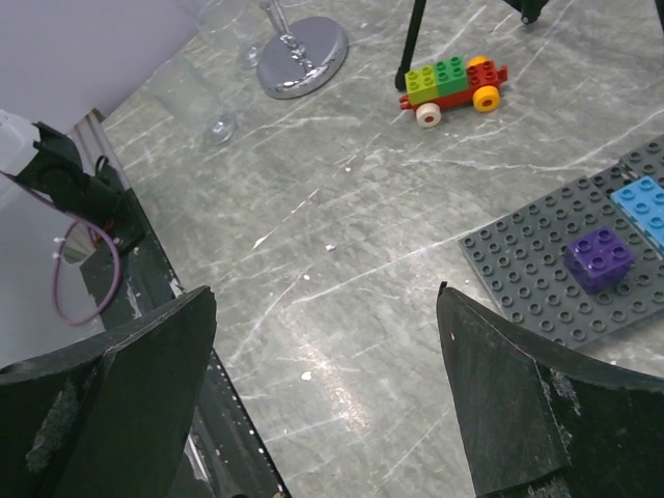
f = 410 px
Operator: Is the toy car positioned less than 32 inches from the arm's fingertips?
(A) No (B) Yes
Robot: B
Operator: Gripper needs to go left or right to reach the purple brick?
(A) left (B) right
Robot: B
Operator: Hey, is the baseplate at x=515, y=253 within 4.5 inches of your fingertips right now?
(A) No (B) Yes
Robot: A
Operator: What is the projected distance from the fingertips to the purple brick along the approach direction?
(A) 2.1 inches (B) 1.1 inches (C) 4.0 inches
Robot: C
